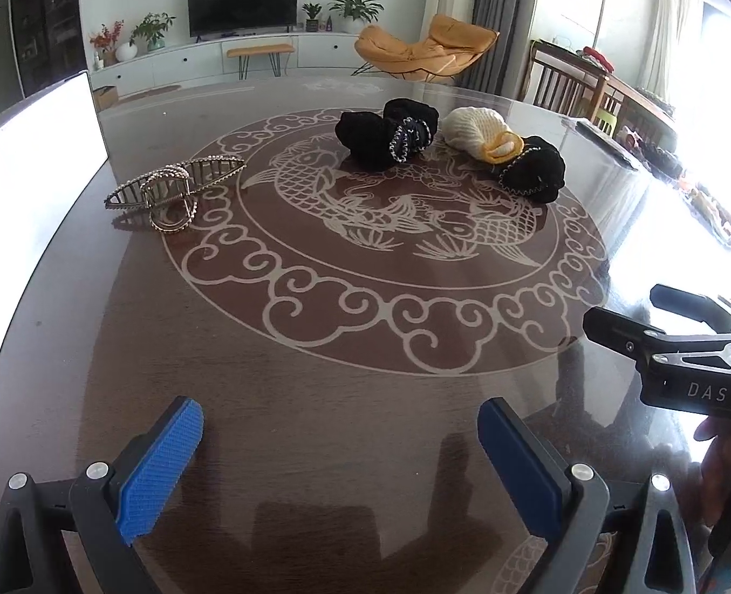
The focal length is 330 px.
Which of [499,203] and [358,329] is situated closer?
[358,329]

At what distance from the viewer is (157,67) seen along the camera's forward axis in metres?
1.740

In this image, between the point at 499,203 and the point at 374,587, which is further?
the point at 499,203

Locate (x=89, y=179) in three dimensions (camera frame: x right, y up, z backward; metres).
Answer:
(-0.249, 0.111, -0.211)

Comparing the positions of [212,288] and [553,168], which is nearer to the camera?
[212,288]

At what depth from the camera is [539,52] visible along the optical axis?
5.428ft

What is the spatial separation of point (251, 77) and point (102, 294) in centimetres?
267.7

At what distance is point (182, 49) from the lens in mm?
1710

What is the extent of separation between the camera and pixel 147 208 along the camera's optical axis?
0.184 m

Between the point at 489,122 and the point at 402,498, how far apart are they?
292 mm

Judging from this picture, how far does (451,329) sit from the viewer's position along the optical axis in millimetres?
152

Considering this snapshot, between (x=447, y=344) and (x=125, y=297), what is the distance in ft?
0.529

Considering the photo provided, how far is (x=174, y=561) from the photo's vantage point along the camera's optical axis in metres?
0.072

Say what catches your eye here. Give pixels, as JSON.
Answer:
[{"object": "bright white panel", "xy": [6, 163]}, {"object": "round glass table", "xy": [292, 417]}]

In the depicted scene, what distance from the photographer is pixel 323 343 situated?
138 millimetres

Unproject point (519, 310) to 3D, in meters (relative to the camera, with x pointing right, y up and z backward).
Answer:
(0.084, -0.007, -0.167)

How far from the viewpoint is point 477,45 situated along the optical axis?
163.3cm

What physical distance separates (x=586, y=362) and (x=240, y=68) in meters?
2.779
